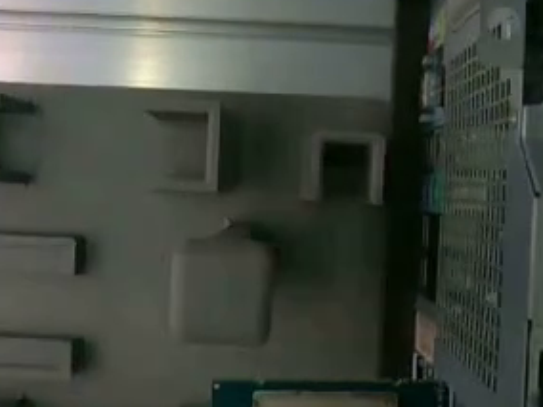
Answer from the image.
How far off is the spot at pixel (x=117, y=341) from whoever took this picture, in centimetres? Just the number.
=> 35.5
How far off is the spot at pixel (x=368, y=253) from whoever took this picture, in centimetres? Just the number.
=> 35.3
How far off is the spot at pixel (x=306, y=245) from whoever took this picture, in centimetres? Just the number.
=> 35.3
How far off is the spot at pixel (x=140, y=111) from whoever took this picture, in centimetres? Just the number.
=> 35.1
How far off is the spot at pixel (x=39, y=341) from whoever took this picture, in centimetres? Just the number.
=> 34.6
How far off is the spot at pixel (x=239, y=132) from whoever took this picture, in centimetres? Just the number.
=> 35.2
